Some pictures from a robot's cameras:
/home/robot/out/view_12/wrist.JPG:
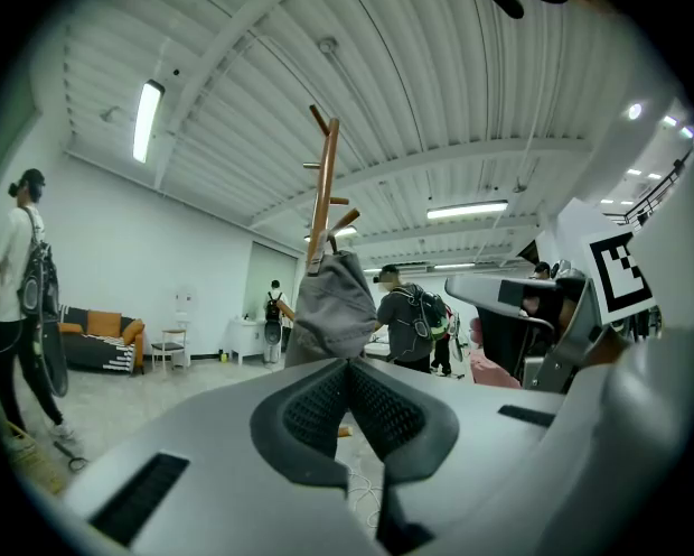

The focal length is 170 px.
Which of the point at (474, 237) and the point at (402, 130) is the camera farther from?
point at (474, 237)
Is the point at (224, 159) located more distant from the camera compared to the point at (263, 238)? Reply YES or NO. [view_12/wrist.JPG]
NO.
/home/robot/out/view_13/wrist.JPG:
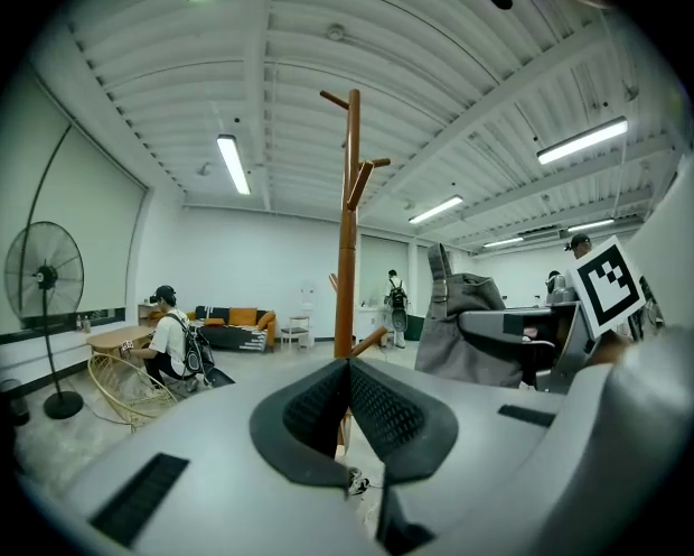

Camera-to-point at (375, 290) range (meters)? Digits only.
4.9
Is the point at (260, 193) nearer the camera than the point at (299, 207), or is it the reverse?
point at (260, 193)
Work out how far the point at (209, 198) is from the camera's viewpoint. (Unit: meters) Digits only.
3.3
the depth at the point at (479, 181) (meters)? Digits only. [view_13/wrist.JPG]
2.4
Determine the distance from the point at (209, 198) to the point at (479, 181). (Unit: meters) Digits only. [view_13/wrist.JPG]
5.9
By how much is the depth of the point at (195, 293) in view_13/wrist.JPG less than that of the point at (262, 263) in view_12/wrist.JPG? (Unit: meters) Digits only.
1.3
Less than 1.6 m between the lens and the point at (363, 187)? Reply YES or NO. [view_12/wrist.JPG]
NO.
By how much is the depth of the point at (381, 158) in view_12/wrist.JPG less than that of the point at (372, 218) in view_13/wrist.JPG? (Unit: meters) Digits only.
2.5
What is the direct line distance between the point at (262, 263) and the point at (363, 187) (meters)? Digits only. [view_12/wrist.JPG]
3.4
